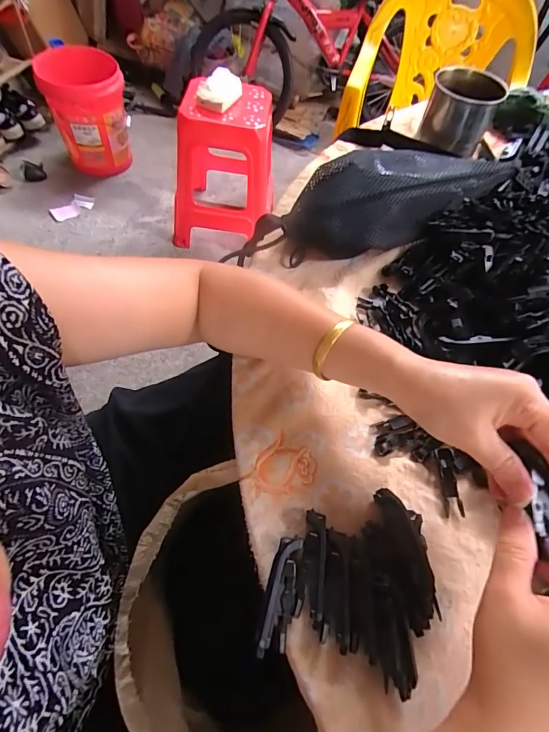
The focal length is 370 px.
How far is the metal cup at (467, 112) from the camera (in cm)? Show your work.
Opposite edges: (477, 69), (444, 151)
Actual span ≈ 12.5 cm
Span in the image = √((477 − 444)² + (151 − 69)²) = 88 px
Distance from the camera = focal length × actual span ÷ span in the image = 370 × 12.5 ÷ 88 = 52.6 cm
